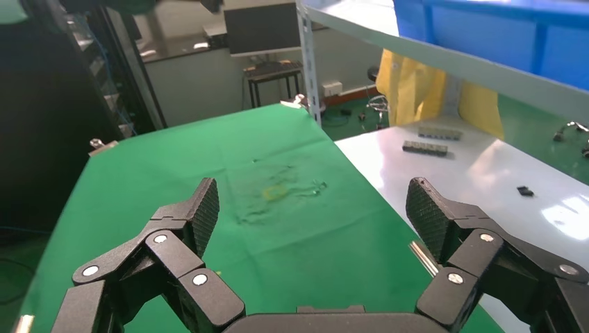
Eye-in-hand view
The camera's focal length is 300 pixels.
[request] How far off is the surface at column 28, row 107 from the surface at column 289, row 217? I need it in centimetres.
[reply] 168.2 centimetres
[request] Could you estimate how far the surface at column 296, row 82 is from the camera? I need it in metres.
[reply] 2.534 metres
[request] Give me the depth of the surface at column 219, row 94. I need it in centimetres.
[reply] 252.9 centimetres
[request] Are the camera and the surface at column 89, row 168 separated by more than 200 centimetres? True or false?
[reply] False
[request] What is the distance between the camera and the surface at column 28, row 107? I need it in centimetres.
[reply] 149.3 centimetres
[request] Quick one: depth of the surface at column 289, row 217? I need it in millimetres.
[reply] 534 millimetres
